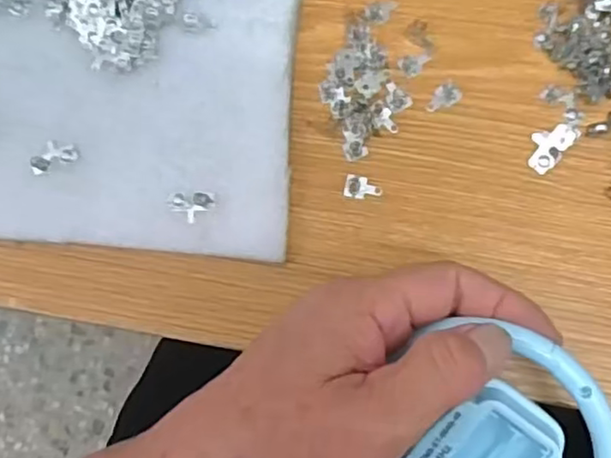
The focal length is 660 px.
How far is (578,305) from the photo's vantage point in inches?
10.76

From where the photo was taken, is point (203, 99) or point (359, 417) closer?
point (359, 417)

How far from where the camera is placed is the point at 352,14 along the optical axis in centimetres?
29.9

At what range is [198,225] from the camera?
283 mm

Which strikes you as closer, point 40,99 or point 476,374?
point 476,374

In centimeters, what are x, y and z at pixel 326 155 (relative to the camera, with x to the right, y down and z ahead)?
(1.0, -3.3, 29.2)

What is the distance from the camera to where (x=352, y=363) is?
0.686 feet

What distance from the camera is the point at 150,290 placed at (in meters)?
0.290

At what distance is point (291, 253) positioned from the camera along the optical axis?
0.283m

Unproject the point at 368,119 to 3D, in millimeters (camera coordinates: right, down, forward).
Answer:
(28, -48, 290)

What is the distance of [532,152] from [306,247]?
106 mm

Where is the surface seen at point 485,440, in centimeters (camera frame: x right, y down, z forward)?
(6.4, 7.6, 23.2)

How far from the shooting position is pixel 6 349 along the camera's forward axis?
3.521 ft

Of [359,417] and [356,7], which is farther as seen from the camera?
[356,7]

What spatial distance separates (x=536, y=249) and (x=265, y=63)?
143 mm

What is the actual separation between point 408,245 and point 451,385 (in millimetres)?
90

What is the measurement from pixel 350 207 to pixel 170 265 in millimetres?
84

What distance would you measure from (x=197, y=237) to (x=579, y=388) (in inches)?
6.36

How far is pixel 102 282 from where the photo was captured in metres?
0.291

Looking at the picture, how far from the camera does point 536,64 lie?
288mm
